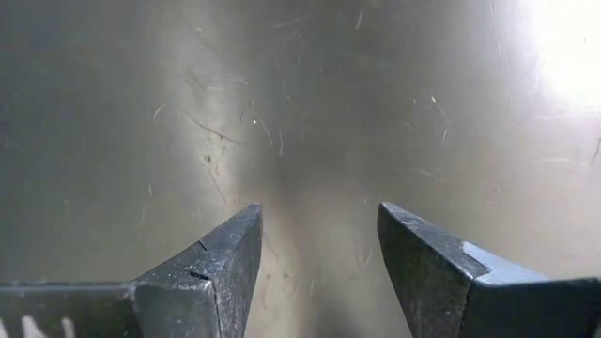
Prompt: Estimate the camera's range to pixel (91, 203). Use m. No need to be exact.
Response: The camera is 0.26 metres from pixel (91, 203).

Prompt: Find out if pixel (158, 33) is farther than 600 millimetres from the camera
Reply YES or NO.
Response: NO

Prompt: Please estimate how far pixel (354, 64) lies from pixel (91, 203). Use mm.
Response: It comes to 257 millimetres.

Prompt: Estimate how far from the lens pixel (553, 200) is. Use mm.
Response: Close to 289 millimetres.

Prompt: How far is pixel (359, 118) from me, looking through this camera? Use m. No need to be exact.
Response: 0.27 metres from the camera.

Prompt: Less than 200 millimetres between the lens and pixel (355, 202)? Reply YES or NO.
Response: NO

